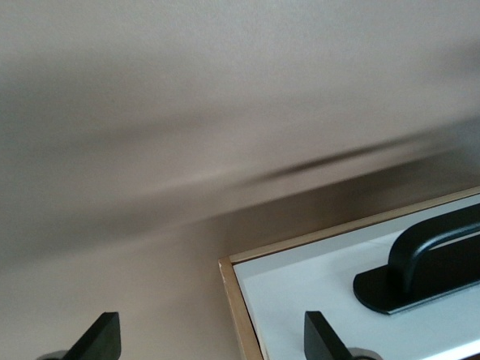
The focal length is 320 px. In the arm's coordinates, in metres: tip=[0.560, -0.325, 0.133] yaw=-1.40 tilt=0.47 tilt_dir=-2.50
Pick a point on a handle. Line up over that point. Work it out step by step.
Handle: pixel (434, 259)
Spot straight below the gripper: (186, 193)
Gap right in the picture ≈ 0.199 m
Gap up in the picture ≈ -0.043 m
Picture right, in the arm's axes = (cos(yaw), sin(yaw)) = (cos(-1.40), sin(-1.40)) = (0.170, -0.985)
Picture up, in the arm's axes = (-sin(yaw), cos(yaw)) = (0.985, 0.170)
Move = gap right × picture right + gap up × picture up = 0.199 × (0.170, -0.985) + (-0.043) × (0.985, 0.170) = (-0.009, -0.203) m
Target = tip + move = (0.560, -0.325) + (-0.009, -0.203) = (0.551, -0.528) m
Distance to move = √((-0.009)² + (-0.203)²) = 0.203 m
Lined up before the move (within 0.02 m)? 0.203 ≥ 0.02, so no
